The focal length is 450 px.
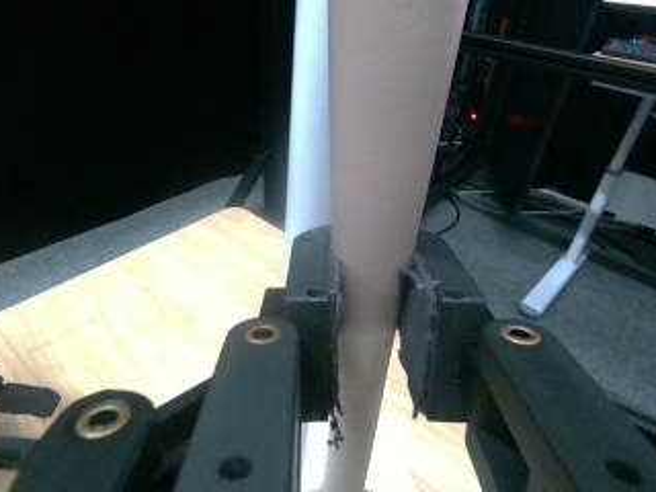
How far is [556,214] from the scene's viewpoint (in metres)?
1.91

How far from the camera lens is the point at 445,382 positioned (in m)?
0.08

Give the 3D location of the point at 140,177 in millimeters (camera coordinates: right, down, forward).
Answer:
(-682, -250, 1606)

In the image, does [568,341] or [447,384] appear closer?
[447,384]

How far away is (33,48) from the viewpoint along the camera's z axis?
47.57 inches

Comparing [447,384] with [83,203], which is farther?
[83,203]

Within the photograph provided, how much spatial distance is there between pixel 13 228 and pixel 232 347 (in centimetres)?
160.4

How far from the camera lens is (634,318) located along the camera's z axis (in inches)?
57.63

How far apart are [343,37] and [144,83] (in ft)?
5.34

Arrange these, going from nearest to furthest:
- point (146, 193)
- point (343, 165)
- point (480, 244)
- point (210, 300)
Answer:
1. point (343, 165)
2. point (210, 300)
3. point (146, 193)
4. point (480, 244)

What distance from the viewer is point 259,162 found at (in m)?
1.59

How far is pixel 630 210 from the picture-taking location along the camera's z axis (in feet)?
4.81

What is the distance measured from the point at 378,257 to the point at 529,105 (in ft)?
6.22

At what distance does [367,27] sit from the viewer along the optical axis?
2.48 inches

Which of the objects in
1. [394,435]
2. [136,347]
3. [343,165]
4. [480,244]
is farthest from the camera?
[480,244]

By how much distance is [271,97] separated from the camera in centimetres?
148.5

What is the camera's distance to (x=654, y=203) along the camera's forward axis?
1414 mm

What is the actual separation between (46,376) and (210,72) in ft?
4.79

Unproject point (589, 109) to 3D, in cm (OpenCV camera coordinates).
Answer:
(105.9, -55.3, 181.0)

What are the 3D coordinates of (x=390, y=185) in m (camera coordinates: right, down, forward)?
(0.011, -0.010, 0.076)

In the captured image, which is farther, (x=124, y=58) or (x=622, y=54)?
(x=124, y=58)

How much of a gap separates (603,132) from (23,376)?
81.32 inches

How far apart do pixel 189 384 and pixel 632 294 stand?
165.4 centimetres
